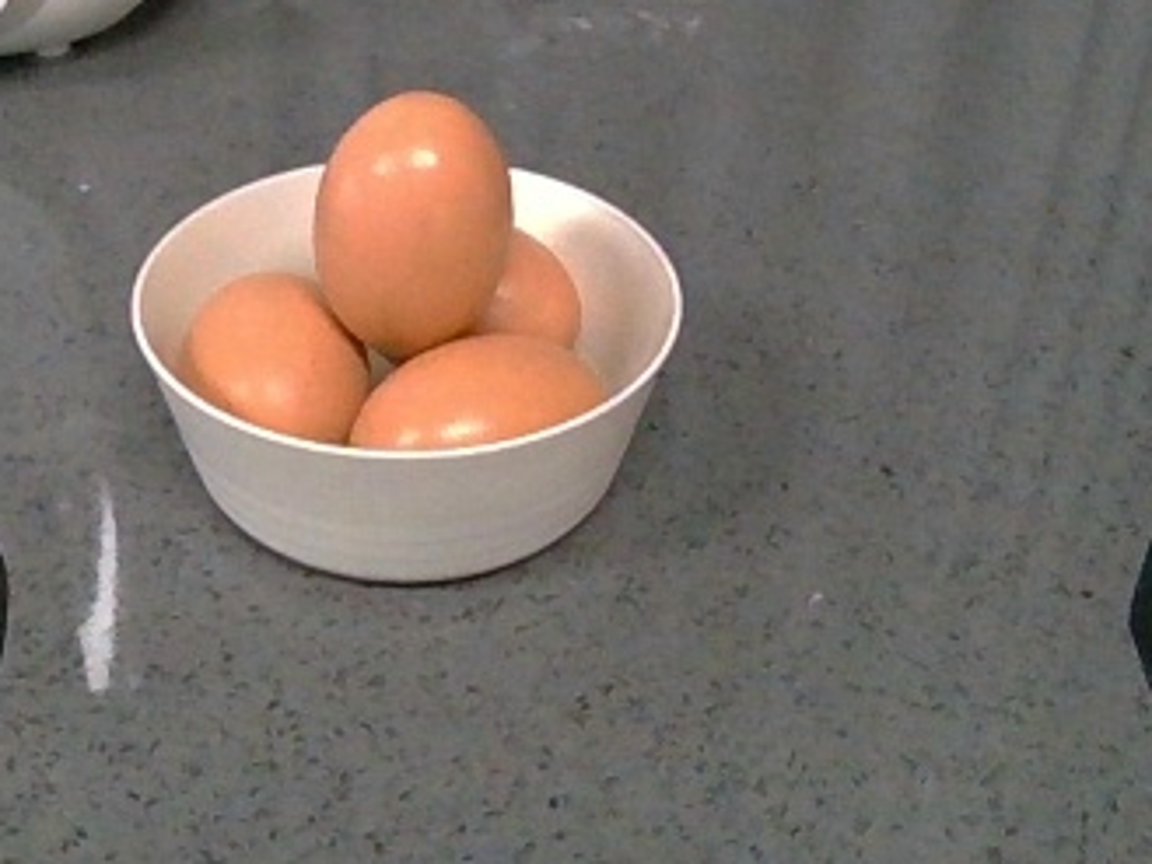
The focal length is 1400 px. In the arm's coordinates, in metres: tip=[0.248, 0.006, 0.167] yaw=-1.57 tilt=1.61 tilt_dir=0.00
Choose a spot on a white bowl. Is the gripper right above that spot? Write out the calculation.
White bowl: pixel (411, 505)
Spot straight below the gripper: below the picture
Error right in the picture ≈ -0.014 m
Error up in the picture ≈ 0.136 m
Picture right, in the arm's axes = (cos(yaw), sin(yaw)) = (cos(-1.57), sin(-1.57)) = (0.001, -1.000)
Picture up, in the arm's axes = (-sin(yaw), cos(yaw)) = (1.000, 0.001)
Move = error right * picture right + error up * picture up = -0.014 * (0.001, -1.000) + 0.136 * (1.000, 0.001) = (0.136, 0.014) m
Target = tip + move = (0.248, 0.006) + (0.136, 0.014) = (0.384, 0.020) m
Distance to move = sqrt(0.136^2 + 0.014^2) = 0.137 m
Lined up (within 0.02 m)? 0.137 >= 0.02, so no
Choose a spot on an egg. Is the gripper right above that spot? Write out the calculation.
Egg: pixel (418, 218)
Spot straight below the gripper: below the picture
Error right in the picture ≈ -0.012 m
Error up in the picture ≈ 0.176 m
Picture right, in the arm's axes = (cos(yaw), sin(yaw)) = (cos(-1.57), sin(-1.57)) = (0.001, -1.000)
Picture up, in the arm's axes = (-sin(yaw), cos(yaw)) = (1.000, 0.001)
Move = error right * picture right + error up * picture up = -0.012 * (0.001, -1.000) + 0.176 * (1.000, 0.001) = (0.176, 0.012) m
Target = tip + move = (0.248, 0.006) + (0.176, 0.012) = (0.424, 0.018) m
Distance to move = sqrt(0.176^2 + 0.012^2) = 0.176 m
Lined up (within 0.02 m)? 0.176 >= 0.02, so no
